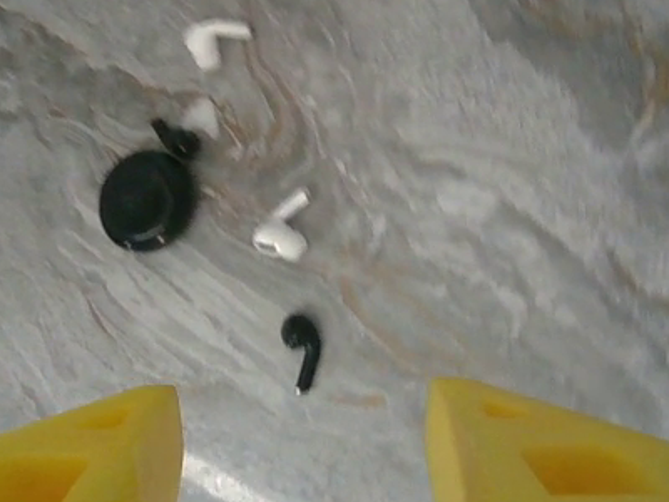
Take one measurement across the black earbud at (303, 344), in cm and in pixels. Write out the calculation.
Real size ≈ 2.8 cm
Endpoints: (294, 313), (314, 379)
Size in the image = √((314 - 294)² + (379 - 313)²) = 69 px
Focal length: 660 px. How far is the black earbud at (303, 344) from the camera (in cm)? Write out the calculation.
Distance = focal length · real size / size in the image = 660 · 2.8 / 69 = 26.8 cm
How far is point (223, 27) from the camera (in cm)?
31.4
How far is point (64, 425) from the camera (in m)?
0.077
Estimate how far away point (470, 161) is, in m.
0.265
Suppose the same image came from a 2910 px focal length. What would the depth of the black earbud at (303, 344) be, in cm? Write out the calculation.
Distance = focal length · real size / size in the image = 2910 · 2.8 / 69 = 118.1 cm
